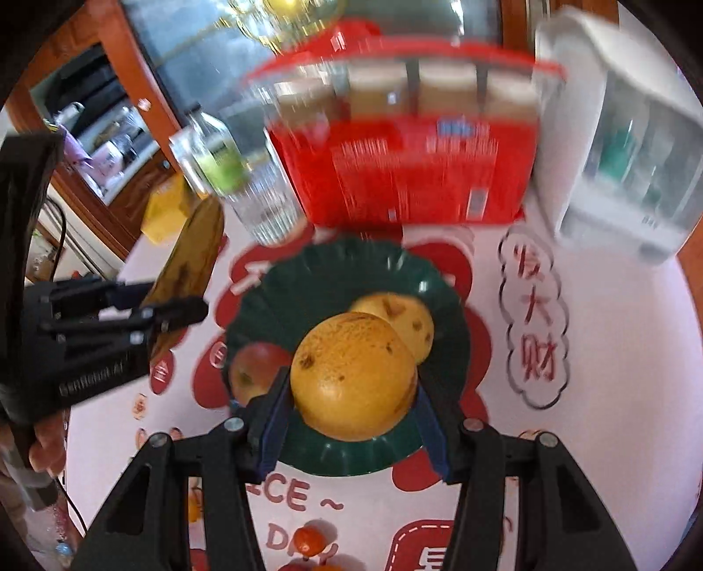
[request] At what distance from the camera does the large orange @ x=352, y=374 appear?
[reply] 4 in
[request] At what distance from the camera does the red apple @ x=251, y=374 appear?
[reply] 8 in
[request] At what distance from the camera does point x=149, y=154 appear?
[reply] 37 in
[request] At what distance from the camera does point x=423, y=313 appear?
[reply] 8 in
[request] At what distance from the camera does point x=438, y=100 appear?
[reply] 7 in
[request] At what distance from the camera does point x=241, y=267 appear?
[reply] 13 in
